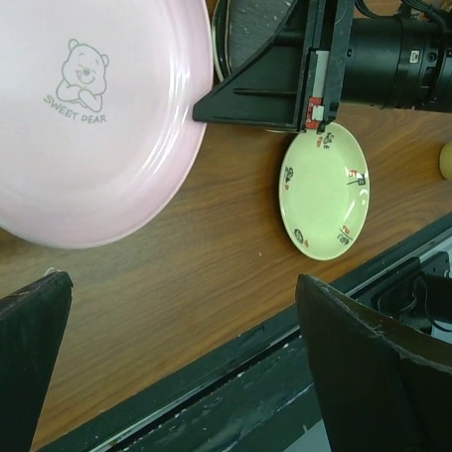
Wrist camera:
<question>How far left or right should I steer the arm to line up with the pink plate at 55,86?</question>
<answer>left: 3.0 inches</answer>
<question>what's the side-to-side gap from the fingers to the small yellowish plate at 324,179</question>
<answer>right: 5.8 inches</answer>
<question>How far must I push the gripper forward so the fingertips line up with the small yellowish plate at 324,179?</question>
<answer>9.7 inches</answer>
